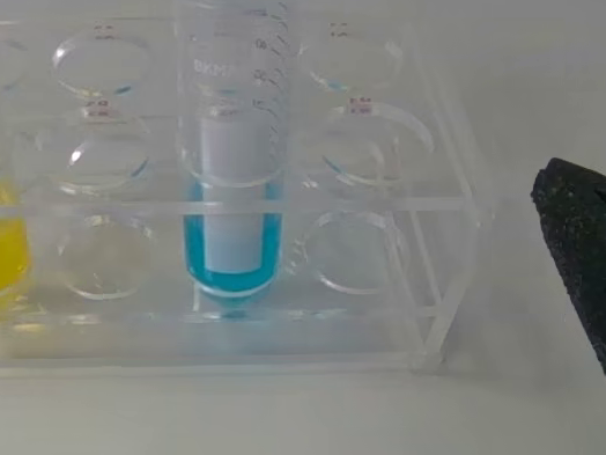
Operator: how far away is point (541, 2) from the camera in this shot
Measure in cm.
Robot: 39.0 centimetres
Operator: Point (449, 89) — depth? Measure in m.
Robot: 0.336 metres
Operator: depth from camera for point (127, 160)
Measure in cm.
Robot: 29.4 centimetres
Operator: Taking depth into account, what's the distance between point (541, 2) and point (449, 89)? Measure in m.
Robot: 0.093 metres
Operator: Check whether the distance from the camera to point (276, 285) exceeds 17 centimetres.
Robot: yes
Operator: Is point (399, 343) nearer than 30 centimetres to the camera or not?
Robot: yes
